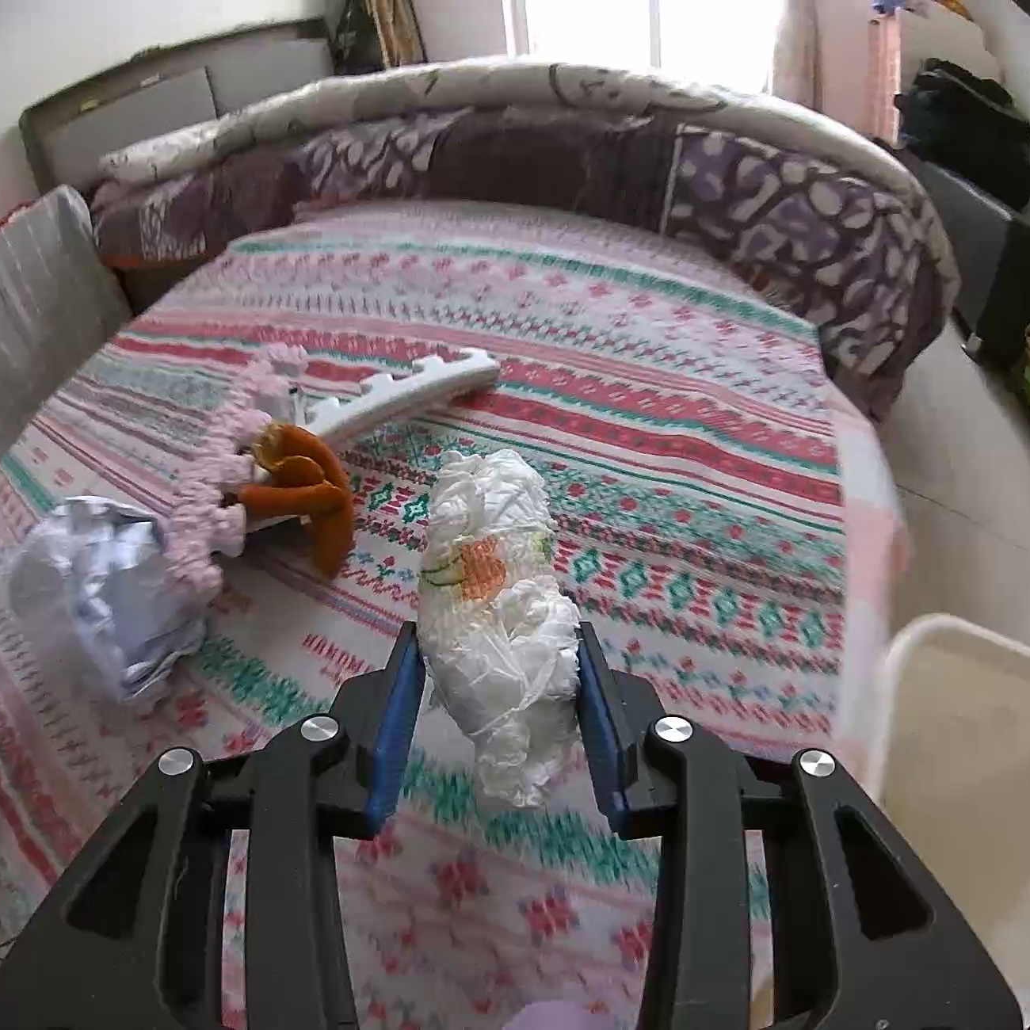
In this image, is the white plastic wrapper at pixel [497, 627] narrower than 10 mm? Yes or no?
No

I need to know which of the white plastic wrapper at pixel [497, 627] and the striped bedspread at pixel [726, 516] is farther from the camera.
The striped bedspread

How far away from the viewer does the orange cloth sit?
171 mm

